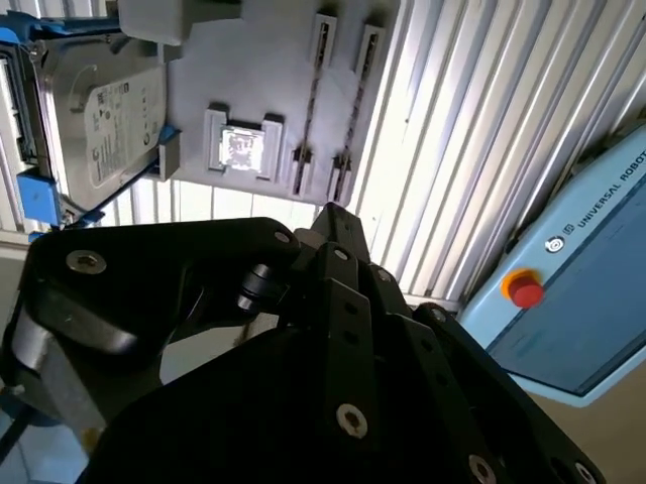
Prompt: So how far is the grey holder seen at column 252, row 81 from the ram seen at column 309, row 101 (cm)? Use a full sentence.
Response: From the grey holder seen at column 252, row 81 to the ram seen at column 309, row 101 it is 4.8 centimeters.

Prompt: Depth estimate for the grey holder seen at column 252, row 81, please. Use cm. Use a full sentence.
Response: The depth of the grey holder seen at column 252, row 81 is 32.3 centimeters.

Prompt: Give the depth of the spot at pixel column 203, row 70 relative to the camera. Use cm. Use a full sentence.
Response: Seen from the camera, the spot at pixel column 203, row 70 lies at a depth of 31.9 centimeters.

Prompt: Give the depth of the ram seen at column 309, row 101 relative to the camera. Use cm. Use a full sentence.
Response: In this image, the depth of the ram seen at column 309, row 101 is roughly 33.0 centimeters.

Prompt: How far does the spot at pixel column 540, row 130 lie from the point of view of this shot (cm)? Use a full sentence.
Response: The spot at pixel column 540, row 130 lies at roughly 34.5 centimeters from the camera.

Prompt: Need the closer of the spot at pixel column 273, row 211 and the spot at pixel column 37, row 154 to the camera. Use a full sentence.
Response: Looking at the spot at pixel column 273, row 211 and the spot at pixel column 37, row 154, what sits nearer the lens is the spot at pixel column 37, row 154.

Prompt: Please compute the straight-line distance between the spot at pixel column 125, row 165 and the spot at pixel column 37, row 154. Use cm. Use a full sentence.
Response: Going straight from the spot at pixel column 125, row 165 to the spot at pixel column 37, row 154 covers 7.7 centimeters.

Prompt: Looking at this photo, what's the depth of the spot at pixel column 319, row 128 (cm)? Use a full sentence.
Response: The spot at pixel column 319, row 128 is at a depth of 34.1 centimeters.

